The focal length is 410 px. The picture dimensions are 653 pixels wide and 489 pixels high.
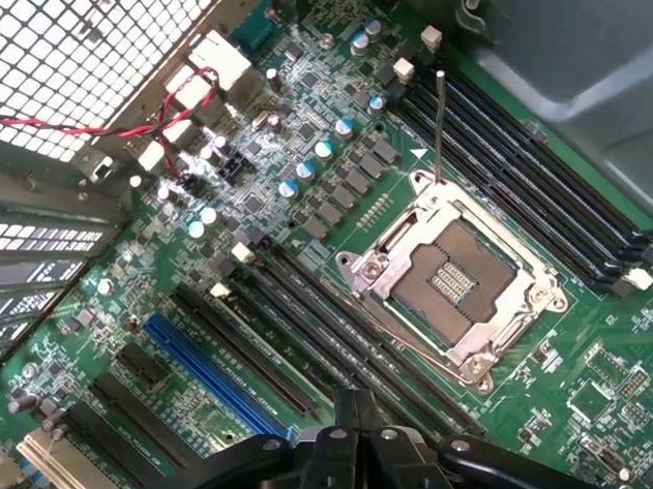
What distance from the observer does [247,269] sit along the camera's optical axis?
20.4cm

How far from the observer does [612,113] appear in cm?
17.3

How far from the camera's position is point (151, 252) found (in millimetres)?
211

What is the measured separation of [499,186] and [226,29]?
0.152 metres

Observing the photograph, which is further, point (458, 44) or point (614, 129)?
point (458, 44)

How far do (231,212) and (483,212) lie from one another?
0.129 m

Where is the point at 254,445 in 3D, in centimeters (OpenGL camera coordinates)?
(-1.7, -4.8, -9.6)

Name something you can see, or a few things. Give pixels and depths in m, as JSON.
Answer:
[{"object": "silver square processor socket", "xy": [454, 280], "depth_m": 0.206}]

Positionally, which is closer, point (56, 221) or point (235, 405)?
point (56, 221)

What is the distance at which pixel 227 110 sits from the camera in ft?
0.689

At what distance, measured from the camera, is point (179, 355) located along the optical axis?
197 millimetres

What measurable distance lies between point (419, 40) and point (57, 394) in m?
0.263

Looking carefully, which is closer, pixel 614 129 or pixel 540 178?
pixel 614 129

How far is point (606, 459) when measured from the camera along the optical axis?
191 millimetres

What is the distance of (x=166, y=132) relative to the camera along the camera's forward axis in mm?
196

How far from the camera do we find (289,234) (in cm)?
20.9

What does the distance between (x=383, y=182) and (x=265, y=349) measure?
105mm

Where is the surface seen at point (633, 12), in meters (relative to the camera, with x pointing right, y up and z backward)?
(0.101, 0.076, -0.134)
